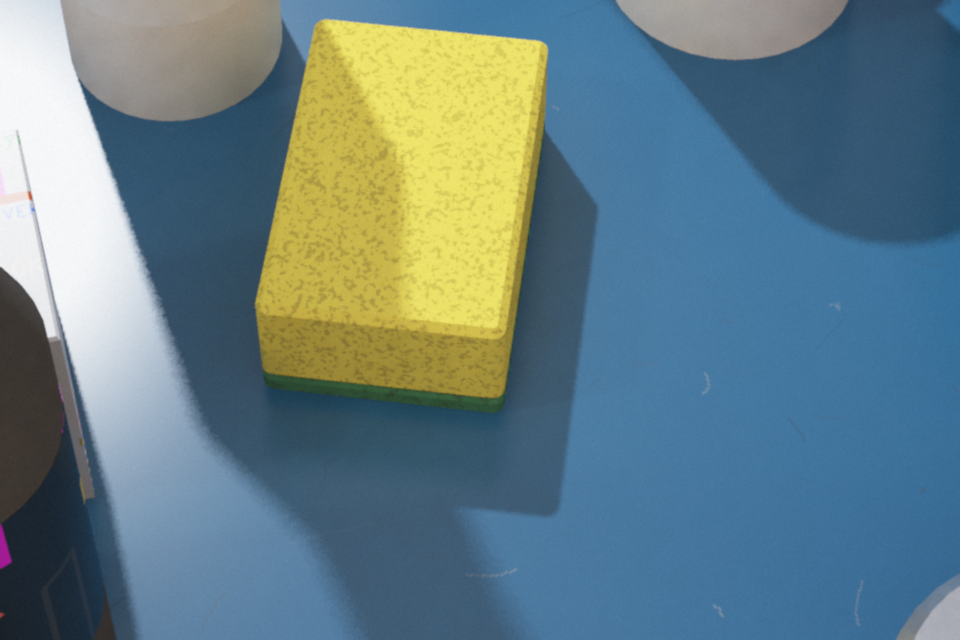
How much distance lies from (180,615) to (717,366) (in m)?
0.15

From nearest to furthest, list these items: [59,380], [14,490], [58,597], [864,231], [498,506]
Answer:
[14,490], [58,597], [59,380], [498,506], [864,231]

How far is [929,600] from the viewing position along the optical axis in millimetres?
637

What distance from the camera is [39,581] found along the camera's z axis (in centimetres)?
57.9

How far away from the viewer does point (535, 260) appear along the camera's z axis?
0.73m

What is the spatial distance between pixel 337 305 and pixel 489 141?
6.4 cm

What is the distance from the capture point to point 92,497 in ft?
2.26

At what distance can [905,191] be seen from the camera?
0.74 m

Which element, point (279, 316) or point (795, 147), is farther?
point (795, 147)

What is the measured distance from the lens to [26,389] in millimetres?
537

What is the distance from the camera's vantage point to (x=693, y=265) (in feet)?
2.39

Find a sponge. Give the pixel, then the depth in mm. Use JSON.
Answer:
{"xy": [404, 217], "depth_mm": 693}

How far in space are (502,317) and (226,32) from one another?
0.12 meters

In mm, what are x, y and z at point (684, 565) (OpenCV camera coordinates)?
(51, 61, 678)

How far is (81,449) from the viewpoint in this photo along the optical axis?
2.194 feet

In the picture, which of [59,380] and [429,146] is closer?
[59,380]

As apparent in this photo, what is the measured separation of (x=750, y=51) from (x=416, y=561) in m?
0.18

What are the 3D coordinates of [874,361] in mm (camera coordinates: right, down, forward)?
(102, 11, 713)
